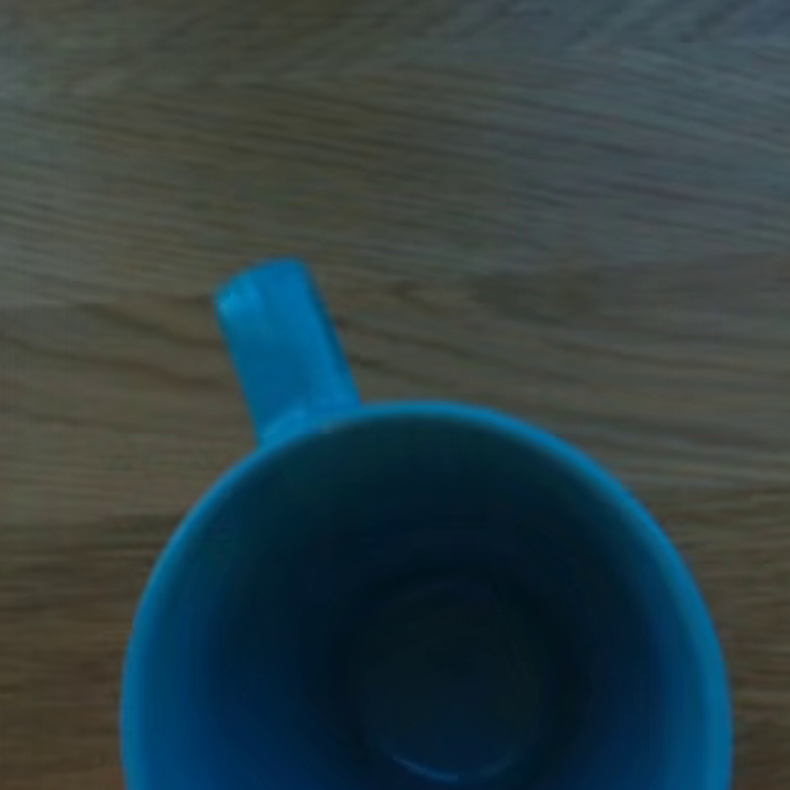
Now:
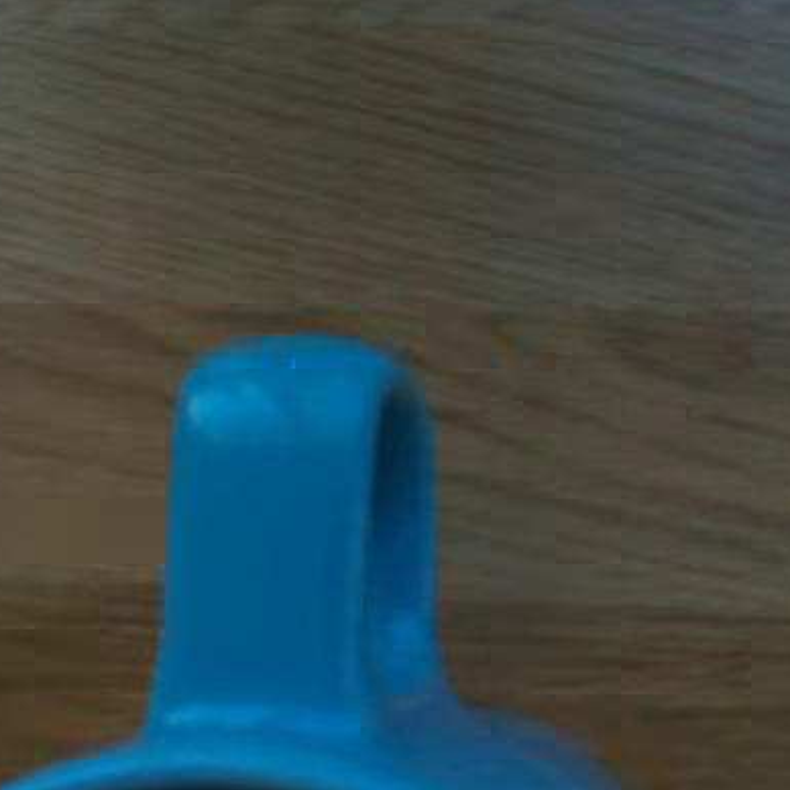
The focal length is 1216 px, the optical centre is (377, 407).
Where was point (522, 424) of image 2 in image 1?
[425, 362]
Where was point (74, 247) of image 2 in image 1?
[88, 256]
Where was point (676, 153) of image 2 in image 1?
[526, 157]
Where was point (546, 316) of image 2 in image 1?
[439, 281]
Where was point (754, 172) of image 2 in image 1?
[583, 166]
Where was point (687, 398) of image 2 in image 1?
[545, 334]
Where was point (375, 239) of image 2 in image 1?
[310, 234]
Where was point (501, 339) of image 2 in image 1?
[407, 300]
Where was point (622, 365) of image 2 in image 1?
[496, 313]
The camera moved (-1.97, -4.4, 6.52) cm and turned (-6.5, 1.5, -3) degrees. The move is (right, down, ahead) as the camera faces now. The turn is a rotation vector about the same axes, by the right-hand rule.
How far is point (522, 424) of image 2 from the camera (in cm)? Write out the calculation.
In image 1: (425, 362)
Lens distortion: small
Corrected for the turn = (425, 362) rotated by (6.5, -1.5, 3) degrees = (399, 225)
Disparity in y = 225 - 424 = -199 px
Pixels from centre = 225 - 407 = -182 px
Depth = (focal length * move down - pixels from centre * move ahead) / disparity = (1216 * (-4.4) - (-182) * 6.52) / (-199) = (-5350.4 - (-1186.64)) / (-199) = -4163.76 / (-199) = 20.9 cm
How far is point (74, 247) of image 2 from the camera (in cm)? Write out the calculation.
In image 1: (88, 256)
Lens distortion: small
Corrected for the turn = (88, 256) rotated by (6.5, -1.5, 3) degrees = (60, 95)
Disparity in y = 95 - 247 = -152 px
Pixels from centre = 95 - 407 = -312 px
Depth = (focal length * move down - pixels from centre * move ahead) / disparity = (1216 * (-4.4) - (-312) * 6.52) / (-152) = (-5350.4 - (-2034.24)) / (-152) = -3316.16 / (-152) = 21.8 cm
